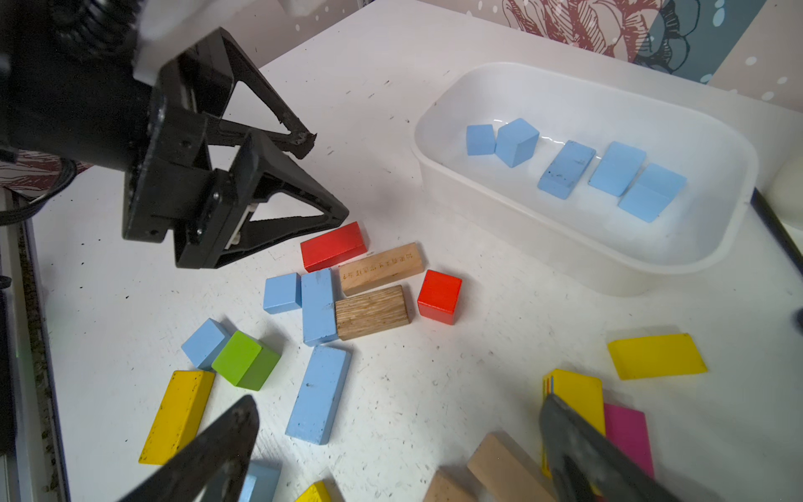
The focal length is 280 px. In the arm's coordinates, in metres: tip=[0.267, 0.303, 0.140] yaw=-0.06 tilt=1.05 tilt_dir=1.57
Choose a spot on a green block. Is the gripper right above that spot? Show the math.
Green block: at (246, 361)
Spot straight below the gripper: (419, 430)
Gap right in the image ≈ -0.129 m
Gap up in the image ≈ 0.040 m
Image right, in the arm's axes = (cos(yaw), sin(yaw)) = (cos(-0.06), sin(-0.06)) = (0.998, -0.060)
Image up, in the arm's axes = (-sin(yaw), cos(yaw)) = (0.060, 0.998)
Move = gap right × image right + gap up × image up = -0.129 × (0.998, -0.060) + 0.040 × (0.060, 0.998) = (-0.126, 0.048) m
Goal = tip + move = (0.267, 0.303) + (-0.126, 0.048) = (0.141, 0.351) m
Length of the move = √((-0.126)² + 0.048²) = 0.135 m
Lined up (within 0.02 m)? 0.135 ≥ 0.02, so no
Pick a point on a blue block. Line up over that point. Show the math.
Blue block: at (313, 413)
Spot straight below the gripper: (419, 430)
Gap right in the image ≈ -0.076 m
Gap up in the image ≈ 0.008 m
Image right, in the arm's axes = (cos(yaw), sin(yaw)) = (cos(-0.06), sin(-0.06)) = (0.998, -0.060)
Image up, in the arm's axes = (-sin(yaw), cos(yaw)) = (0.060, 0.998)
Move = gap right × image right + gap up × image up = -0.076 × (0.998, -0.060) + 0.008 × (0.060, 0.998) = (-0.075, 0.013) m
Goal = tip + move = (0.267, 0.303) + (-0.075, 0.013) = (0.192, 0.316) m
Length of the move = √((-0.075)² + 0.013²) = 0.076 m
Lined up already (within 0.02 m)? 0.076 ≥ 0.02, so no
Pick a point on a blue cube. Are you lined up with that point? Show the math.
Blue cube: at (517, 137)
Spot straight below the gripper: (419, 430)
Gap right in the image ≈ 0.111 m
Gap up in the image ≈ 0.240 m
Image right, in the arm's axes = (cos(yaw), sin(yaw)) = (cos(-0.06), sin(-0.06)) = (0.998, -0.060)
Image up, in the arm's axes = (-sin(yaw), cos(yaw)) = (0.060, 0.998)
Move = gap right × image right + gap up × image up = 0.111 × (0.998, -0.060) + 0.240 × (0.060, 0.998) = (0.125, 0.233) m
Goal = tip + move = (0.267, 0.303) + (0.125, 0.233) = (0.392, 0.536) m
Length of the move = √(0.125² + 0.233²) = 0.264 m
Lined up (within 0.02 m)? 0.264 ≥ 0.02, so no
